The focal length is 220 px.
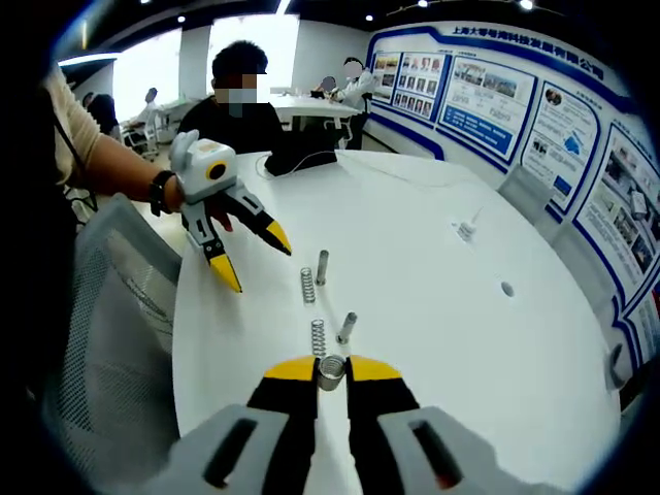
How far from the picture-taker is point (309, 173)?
22.43 inches

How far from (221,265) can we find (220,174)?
0.353 ft

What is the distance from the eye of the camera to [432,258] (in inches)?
15.21

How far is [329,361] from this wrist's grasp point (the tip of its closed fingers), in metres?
0.011

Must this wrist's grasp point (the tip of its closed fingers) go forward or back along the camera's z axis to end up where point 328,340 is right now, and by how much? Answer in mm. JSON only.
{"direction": "forward", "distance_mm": 127}

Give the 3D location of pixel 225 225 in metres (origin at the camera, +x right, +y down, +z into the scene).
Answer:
(-0.166, -0.045, 0.301)

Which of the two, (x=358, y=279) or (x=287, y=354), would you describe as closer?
(x=287, y=354)

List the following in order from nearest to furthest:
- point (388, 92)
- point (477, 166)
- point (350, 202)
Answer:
1. point (350, 202)
2. point (477, 166)
3. point (388, 92)

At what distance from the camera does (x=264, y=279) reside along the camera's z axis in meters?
0.303

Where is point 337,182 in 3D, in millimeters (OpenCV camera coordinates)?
(10, -191, 550)

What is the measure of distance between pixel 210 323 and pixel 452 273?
0.404 m

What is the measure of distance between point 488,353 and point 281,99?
307.4cm

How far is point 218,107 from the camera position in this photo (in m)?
0.596

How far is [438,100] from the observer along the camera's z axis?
2069 millimetres

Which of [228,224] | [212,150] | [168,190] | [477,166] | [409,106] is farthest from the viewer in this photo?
[409,106]

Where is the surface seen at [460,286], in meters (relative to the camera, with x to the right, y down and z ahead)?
(0.229, 0.057, 0.344)

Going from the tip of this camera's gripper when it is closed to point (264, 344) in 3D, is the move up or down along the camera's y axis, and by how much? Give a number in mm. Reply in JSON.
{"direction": "down", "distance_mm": 46}

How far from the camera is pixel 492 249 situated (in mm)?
450

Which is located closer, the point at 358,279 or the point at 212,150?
the point at 212,150

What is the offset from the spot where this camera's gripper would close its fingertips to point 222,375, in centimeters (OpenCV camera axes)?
(-13.1, 7.7, 7.1)

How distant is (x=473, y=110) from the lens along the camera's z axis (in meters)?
1.645

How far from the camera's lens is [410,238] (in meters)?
0.418

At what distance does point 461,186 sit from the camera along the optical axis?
718 mm

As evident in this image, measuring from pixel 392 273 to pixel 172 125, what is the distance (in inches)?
180.98

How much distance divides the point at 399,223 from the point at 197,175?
1.282 ft

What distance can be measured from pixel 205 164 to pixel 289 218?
0.230 meters

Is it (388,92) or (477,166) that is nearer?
(477,166)
